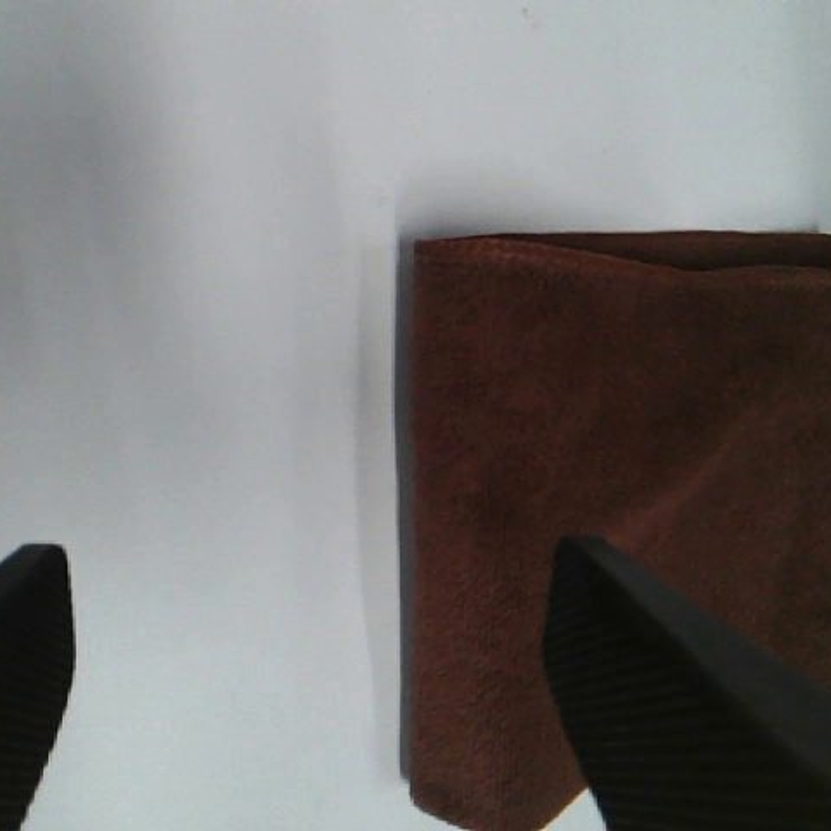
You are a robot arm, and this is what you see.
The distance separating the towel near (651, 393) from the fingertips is 0.166 meters.
